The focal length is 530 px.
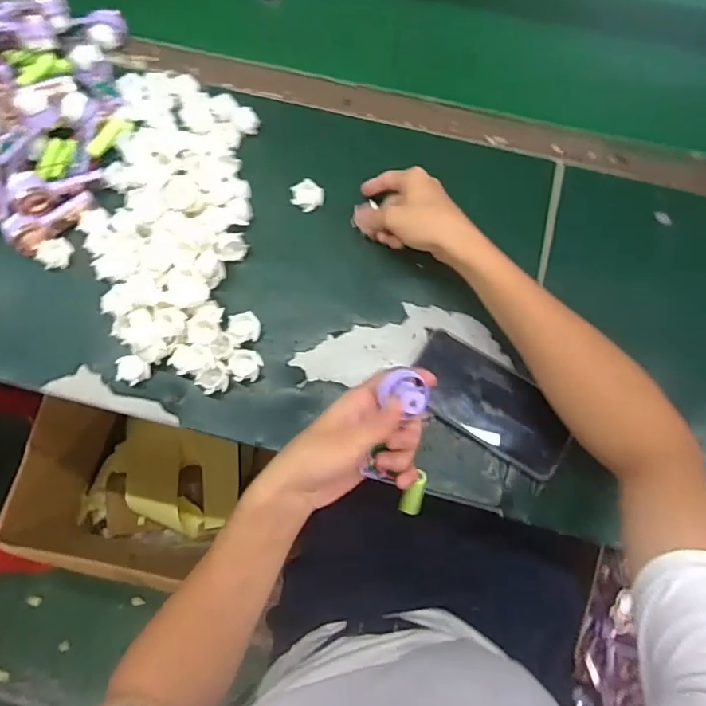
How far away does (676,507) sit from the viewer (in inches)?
15.41

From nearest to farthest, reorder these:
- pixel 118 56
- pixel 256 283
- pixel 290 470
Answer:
pixel 290 470, pixel 256 283, pixel 118 56

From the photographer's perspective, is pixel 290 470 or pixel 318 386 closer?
pixel 290 470

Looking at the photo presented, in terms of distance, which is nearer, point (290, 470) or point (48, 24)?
point (290, 470)

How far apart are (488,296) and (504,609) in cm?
35.0

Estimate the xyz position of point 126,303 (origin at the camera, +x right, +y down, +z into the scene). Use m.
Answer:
(-0.228, -0.051, 0.543)

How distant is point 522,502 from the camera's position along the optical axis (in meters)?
0.520

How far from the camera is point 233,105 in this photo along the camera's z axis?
0.611m

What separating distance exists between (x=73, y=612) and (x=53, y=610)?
0.046 meters

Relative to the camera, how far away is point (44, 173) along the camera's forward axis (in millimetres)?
600

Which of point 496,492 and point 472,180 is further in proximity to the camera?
point 472,180

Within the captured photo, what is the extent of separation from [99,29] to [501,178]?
1.688ft

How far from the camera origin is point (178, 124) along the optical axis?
1.979 feet

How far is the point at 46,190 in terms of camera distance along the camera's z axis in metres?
0.556

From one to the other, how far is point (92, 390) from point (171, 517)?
609 millimetres

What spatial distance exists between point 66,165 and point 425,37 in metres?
0.761

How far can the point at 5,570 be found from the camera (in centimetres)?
116.4

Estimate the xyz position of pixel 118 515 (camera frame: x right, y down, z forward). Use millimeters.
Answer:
(-483, 334, 1135)

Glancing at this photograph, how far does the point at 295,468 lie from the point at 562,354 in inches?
9.45

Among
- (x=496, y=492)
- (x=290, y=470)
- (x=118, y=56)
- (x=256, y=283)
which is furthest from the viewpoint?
(x=118, y=56)

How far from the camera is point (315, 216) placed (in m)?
0.590

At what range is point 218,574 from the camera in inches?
17.12

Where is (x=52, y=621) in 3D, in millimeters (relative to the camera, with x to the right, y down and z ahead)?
(-644, 574, 1196)
